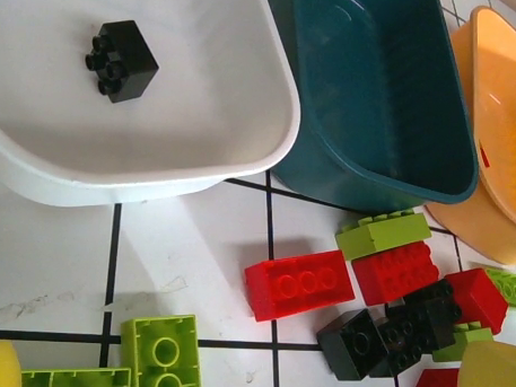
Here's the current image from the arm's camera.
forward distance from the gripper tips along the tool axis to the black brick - 170mm
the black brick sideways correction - left 60mm
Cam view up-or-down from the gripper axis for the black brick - up
